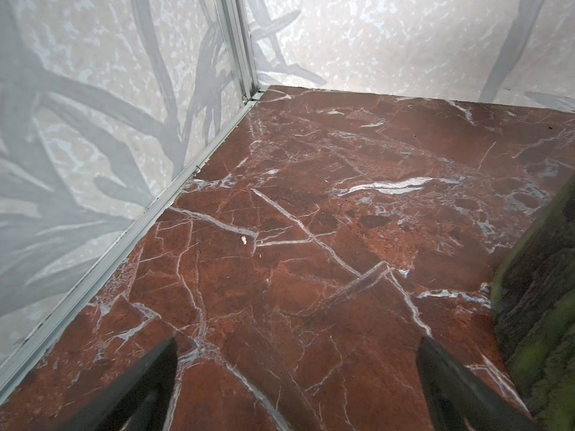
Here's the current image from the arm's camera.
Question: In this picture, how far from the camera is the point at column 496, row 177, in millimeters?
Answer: 237 mm

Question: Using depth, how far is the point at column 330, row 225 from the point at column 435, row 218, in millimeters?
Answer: 96 mm

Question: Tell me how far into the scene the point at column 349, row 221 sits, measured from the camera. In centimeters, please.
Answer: 22.4 cm

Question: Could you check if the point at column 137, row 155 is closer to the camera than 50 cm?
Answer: Yes

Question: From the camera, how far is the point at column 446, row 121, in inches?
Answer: 11.9 in

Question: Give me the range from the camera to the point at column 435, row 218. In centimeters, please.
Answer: 21.6 cm

